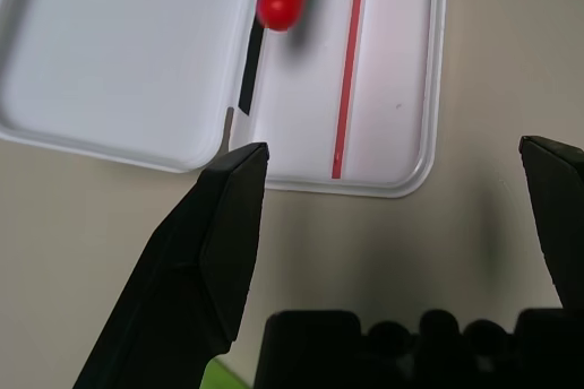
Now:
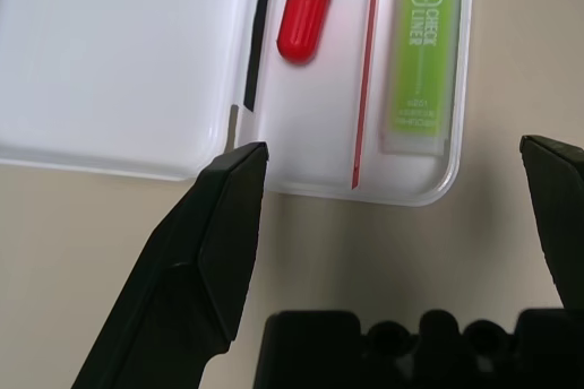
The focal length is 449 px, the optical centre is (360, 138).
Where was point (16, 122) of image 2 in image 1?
[42, 111]
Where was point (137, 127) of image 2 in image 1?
[144, 121]
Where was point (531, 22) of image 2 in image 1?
[498, 26]
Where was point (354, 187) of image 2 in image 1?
[336, 179]
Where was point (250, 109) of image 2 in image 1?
[246, 111]
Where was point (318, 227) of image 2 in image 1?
[305, 216]
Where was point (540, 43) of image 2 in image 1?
[507, 45]
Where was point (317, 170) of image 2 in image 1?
[304, 163]
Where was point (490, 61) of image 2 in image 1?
[461, 63]
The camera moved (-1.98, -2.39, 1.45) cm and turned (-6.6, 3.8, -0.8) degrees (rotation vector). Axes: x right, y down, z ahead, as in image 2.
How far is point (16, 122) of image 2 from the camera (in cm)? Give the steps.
Match in image 1: (42, 111)
Lens distortion: small
With the camera's turn undone = (42, 111) rotated by (6.6, -3.8, 0.8) degrees = (-9, 51)
Disparity in y = 51 - 122 = -71 px
Pixels from centre = 51 - 138 = -87 px
Depth = (focal length · move down - pixels from centre · move ahead) / disparity = (449 · (-2.39) - (-87) · 1.45) / (-71) = (-1073.11 - (-126.15)) / (-71) = -946.96 / (-71) = 13.3 cm
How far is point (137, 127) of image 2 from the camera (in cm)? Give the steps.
Match in image 1: (144, 121)
Lens distortion: small
With the camera's turn undone = (144, 121) rotated by (6.6, -3.8, 0.8) degrees = (104, 64)
Disparity in y = 64 - 127 = -63 px
Pixels from centre = 64 - 138 = -74 px
Depth = (focal length · move down - pixels from centre · move ahead) / disparity = (449 · (-2.39) - (-74) · 1.45) / (-63) = (-1073.11 - (-107.3)) / (-63) = -965.81 / (-63) = 15.3 cm
